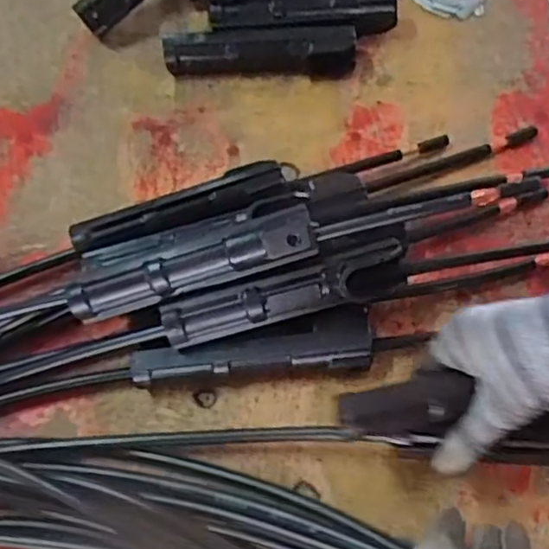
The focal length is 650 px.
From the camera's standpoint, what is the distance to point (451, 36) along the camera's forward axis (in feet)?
1.927

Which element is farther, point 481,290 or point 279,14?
point 279,14

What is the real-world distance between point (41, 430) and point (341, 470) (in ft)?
0.660

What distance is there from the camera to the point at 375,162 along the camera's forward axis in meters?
0.517

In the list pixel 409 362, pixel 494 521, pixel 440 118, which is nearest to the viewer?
pixel 494 521

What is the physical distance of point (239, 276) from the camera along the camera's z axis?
412 millimetres

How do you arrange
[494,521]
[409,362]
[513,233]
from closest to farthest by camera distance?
[494,521], [409,362], [513,233]

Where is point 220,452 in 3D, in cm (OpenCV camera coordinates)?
(-3.4, 11.5, 41.4)

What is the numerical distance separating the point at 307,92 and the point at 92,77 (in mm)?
185

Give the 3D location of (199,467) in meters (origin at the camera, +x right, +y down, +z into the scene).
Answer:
(-0.047, 0.122, 0.408)

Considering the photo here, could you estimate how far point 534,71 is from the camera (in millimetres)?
555

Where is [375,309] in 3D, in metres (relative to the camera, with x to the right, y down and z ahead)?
(0.072, 0.025, 0.459)

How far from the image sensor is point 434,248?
1.571 ft

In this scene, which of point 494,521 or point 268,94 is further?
point 268,94

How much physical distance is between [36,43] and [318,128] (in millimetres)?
270

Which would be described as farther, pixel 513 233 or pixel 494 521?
pixel 513 233

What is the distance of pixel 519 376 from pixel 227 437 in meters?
0.186

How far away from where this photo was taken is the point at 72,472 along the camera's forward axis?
410 mm

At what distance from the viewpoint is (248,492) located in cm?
38.8

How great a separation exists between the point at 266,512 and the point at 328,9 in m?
0.420

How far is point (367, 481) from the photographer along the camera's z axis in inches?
15.67

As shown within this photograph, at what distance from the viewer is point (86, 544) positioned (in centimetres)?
37.3

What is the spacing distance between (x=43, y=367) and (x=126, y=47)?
31.7 cm
